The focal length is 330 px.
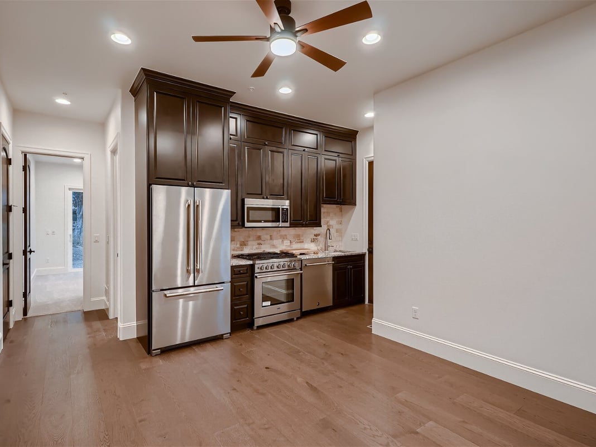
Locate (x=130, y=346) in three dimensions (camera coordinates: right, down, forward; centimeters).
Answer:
(-183, 134, 354)

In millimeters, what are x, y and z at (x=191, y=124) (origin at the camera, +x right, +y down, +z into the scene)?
(-1172, -1081, 3562)

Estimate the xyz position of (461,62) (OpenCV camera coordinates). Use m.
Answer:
(1.54, -1.52, 3.14)

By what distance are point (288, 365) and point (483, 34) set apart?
3.33 m

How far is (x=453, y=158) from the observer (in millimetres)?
3206

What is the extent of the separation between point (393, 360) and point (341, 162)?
3.27 metres

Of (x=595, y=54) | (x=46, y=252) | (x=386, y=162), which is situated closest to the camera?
(x=595, y=54)

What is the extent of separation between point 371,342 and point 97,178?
454cm

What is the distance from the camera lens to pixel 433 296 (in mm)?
3373

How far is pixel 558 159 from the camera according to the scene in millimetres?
2558

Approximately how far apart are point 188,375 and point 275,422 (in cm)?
104

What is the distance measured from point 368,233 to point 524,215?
9.39 feet

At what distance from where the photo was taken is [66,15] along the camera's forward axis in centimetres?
239

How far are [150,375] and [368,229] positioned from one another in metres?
3.83

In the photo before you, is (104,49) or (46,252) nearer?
(104,49)

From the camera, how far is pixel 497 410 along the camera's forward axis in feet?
7.83

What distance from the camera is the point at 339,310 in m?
5.04

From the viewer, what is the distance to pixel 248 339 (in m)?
3.77

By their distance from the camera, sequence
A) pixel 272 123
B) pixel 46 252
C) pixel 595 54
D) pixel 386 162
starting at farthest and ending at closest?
pixel 46 252 > pixel 272 123 > pixel 386 162 > pixel 595 54

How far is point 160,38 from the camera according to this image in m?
2.72

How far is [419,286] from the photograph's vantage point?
11.5 ft

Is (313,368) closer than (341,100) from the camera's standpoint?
Yes
